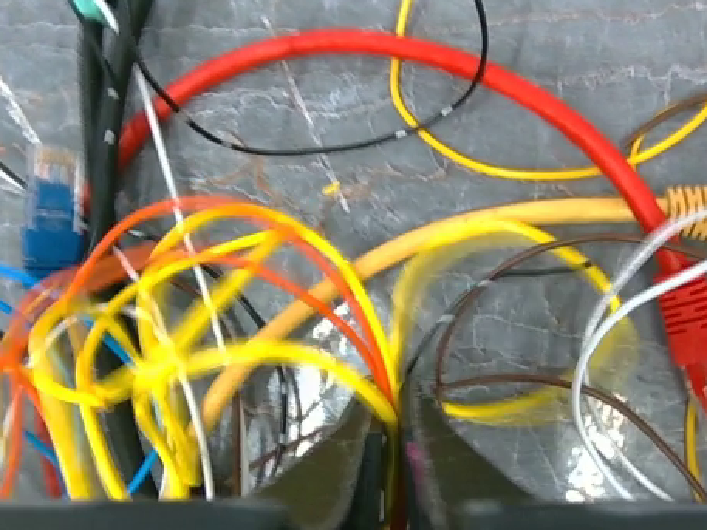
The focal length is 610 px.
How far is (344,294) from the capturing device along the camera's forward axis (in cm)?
15.6

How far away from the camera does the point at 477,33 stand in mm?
159

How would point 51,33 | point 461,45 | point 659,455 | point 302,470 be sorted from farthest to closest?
point 51,33, point 461,45, point 659,455, point 302,470

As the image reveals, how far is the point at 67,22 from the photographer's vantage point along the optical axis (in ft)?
0.630

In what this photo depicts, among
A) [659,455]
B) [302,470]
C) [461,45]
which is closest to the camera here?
[302,470]

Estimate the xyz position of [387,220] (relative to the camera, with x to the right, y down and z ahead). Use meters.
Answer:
(0.009, -0.012, 0.163)

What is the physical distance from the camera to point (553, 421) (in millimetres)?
147

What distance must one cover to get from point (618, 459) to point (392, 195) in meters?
0.089

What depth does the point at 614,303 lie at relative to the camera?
13.8 centimetres

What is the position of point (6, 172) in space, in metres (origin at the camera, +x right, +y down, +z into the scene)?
(-0.105, -0.028, 0.195)

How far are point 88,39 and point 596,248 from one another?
0.482 ft

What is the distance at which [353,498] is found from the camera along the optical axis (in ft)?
0.249

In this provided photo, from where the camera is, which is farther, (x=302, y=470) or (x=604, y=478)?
(x=604, y=478)

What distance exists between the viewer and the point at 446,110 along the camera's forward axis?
160 millimetres

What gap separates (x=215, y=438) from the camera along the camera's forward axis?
0.551ft

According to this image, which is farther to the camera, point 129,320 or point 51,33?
point 51,33

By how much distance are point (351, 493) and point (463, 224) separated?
0.281 feet

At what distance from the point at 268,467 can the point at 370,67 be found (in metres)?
0.112

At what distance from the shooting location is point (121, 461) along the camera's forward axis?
0.541 feet

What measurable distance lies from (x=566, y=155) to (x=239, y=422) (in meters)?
0.111

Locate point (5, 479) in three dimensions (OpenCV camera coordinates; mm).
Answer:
(-106, 66, 188)

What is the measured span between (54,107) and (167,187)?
0.158 feet

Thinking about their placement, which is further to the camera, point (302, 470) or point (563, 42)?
point (563, 42)
